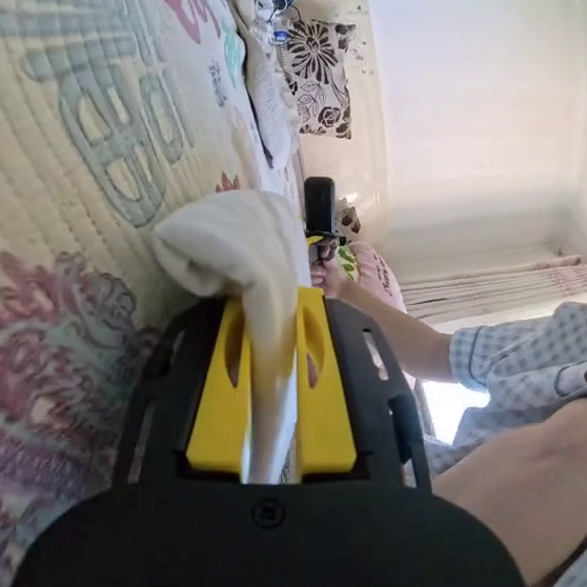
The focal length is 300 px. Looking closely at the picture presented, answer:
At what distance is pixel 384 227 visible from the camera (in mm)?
2422

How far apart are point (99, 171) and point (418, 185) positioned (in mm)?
2483

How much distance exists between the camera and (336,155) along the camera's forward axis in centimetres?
193.8

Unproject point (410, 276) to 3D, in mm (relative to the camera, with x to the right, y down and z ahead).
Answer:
(989, -139, 2381)

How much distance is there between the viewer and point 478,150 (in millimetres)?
1949

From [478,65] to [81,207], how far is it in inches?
100.64

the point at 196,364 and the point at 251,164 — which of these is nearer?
the point at 196,364

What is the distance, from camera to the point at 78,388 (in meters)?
0.092

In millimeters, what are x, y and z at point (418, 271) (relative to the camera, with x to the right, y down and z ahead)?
(1075, -177, 2418)

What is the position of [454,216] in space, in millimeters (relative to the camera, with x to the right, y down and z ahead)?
(1448, -670, 2364)

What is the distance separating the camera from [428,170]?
2.094 meters

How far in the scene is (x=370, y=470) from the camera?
60 mm

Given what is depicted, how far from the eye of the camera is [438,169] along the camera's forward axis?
2085mm

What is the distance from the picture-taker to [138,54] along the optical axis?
0.146 m

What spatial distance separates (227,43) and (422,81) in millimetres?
1895

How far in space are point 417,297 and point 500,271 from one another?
0.835m

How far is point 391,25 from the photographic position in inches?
54.00

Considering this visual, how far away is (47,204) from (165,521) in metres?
0.112

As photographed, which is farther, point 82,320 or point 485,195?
point 485,195

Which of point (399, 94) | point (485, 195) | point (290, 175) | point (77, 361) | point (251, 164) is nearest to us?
point (77, 361)

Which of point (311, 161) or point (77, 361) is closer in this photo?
point (77, 361)

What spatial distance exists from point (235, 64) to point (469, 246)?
2.773 meters

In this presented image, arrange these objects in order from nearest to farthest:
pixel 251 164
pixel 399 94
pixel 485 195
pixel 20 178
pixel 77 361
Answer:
pixel 20 178
pixel 77 361
pixel 251 164
pixel 399 94
pixel 485 195
